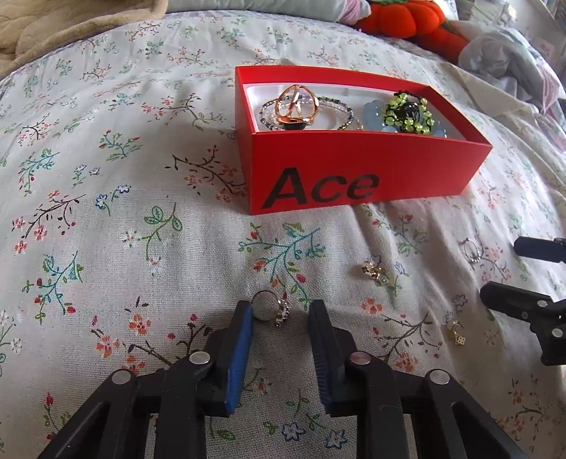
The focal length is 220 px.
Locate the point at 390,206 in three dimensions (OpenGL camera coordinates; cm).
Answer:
(7.6, 2.2, -17.3)

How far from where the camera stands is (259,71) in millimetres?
159

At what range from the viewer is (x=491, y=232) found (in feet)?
0.566

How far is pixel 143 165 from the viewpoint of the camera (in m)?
0.152

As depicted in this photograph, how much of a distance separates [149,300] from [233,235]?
5.7 cm

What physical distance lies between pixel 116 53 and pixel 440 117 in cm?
47.7

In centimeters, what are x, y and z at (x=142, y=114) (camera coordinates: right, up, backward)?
(-12.7, 11.1, -18.9)

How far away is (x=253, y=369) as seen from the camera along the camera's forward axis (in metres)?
0.101

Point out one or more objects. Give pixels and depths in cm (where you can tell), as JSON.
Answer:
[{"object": "red box", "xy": [353, 169], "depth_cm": 13.9}, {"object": "round silver disc", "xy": [261, 310], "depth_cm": 11.8}, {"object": "orange plush pumpkin", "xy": [406, 17]}]

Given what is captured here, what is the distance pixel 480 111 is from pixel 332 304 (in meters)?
0.592

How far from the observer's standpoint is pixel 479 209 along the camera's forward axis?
185 millimetres

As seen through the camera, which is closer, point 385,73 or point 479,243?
point 479,243

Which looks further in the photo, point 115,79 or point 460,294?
point 115,79

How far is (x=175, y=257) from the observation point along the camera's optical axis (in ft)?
0.408

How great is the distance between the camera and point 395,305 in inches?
5.09

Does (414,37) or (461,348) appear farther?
(414,37)

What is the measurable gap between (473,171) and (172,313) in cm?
23.0

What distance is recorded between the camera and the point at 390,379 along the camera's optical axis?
0.210ft
